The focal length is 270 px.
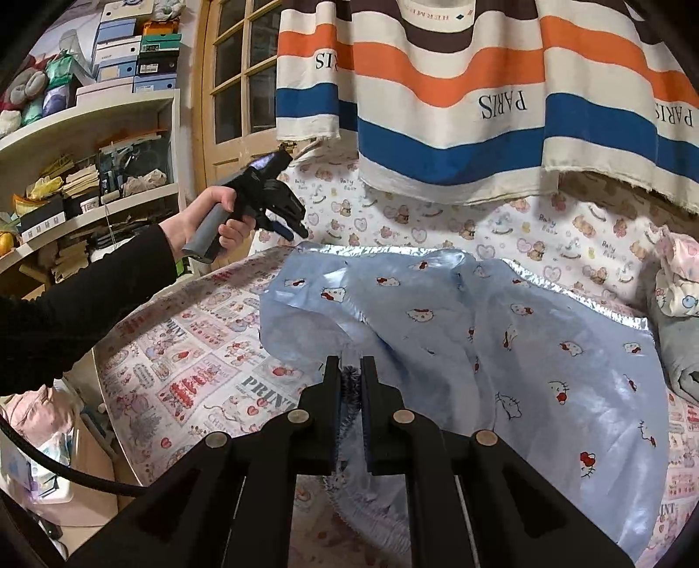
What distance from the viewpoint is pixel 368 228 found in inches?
21.44

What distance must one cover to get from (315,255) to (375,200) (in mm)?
174

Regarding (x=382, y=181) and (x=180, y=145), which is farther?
(x=180, y=145)

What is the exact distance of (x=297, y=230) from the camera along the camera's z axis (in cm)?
43.9

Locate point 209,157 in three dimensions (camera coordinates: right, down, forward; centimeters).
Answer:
(-66.6, -65.3, 102.6)

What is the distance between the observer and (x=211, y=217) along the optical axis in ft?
0.949

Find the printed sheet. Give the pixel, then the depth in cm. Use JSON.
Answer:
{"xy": [184, 376], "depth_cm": 20.3}

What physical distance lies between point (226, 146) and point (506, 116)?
1.074m

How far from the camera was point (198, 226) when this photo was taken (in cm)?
29.3

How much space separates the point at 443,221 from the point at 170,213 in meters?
1.160

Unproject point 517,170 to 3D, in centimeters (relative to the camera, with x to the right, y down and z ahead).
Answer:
(26.5, -19.9, 33.2)

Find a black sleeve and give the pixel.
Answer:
(79, 302)

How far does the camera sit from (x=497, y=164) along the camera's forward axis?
337 mm

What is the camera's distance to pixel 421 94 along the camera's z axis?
1.052 feet

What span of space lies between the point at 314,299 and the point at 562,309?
1.040 feet

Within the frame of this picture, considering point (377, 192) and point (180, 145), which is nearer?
point (377, 192)

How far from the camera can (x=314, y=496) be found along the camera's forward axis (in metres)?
0.123

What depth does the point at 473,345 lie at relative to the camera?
0.225 m

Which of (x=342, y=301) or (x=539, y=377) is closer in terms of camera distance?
(x=539, y=377)
